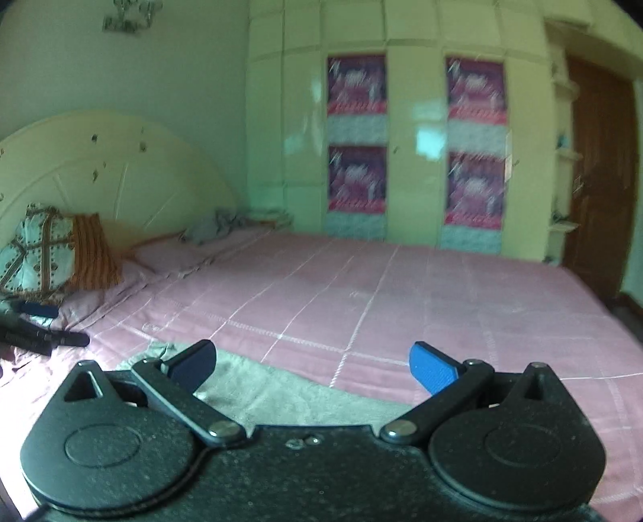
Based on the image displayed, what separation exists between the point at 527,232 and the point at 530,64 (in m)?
1.20

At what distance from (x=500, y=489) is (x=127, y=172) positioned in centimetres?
148.2

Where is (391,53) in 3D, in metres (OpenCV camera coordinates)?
(0.463, -1.450, 1.490)

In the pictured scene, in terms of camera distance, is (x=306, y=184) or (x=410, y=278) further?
(x=306, y=184)

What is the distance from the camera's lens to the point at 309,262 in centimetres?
107.8

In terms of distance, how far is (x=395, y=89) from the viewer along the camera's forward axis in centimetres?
159.0

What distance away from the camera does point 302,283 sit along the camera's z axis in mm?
896

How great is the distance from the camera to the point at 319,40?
1.58 meters

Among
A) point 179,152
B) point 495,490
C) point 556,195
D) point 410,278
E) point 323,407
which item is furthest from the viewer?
point 556,195

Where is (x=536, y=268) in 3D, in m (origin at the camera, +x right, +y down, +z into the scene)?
(0.918, -0.036, 1.019)

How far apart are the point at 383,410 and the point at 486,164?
5.772 feet

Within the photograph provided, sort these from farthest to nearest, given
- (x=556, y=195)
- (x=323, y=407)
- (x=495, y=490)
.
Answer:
(x=556, y=195), (x=323, y=407), (x=495, y=490)

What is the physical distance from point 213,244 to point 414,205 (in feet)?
4.14

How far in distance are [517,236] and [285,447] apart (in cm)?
210.8

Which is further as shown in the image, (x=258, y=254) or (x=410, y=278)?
(x=258, y=254)

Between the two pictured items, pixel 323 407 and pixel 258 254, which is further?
pixel 258 254

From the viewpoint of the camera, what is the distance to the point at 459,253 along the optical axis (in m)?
1.17

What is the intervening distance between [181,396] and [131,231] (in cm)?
138.3

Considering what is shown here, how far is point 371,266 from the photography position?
3.402 feet

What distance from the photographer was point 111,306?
72.4 cm

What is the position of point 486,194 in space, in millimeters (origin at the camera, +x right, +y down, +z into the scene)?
(1068, -530, 1647)

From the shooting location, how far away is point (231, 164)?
6.247 feet

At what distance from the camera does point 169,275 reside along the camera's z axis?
0.92 m
